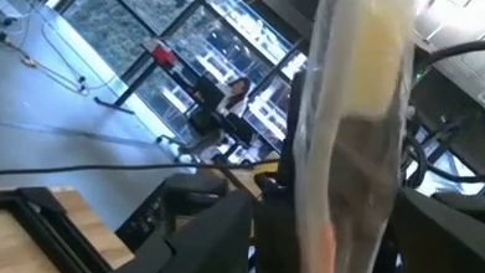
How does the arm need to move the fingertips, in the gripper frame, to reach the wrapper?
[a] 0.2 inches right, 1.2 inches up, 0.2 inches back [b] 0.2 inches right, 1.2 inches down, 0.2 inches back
[a] 0.2 inches right, 1.2 inches up, 0.2 inches back

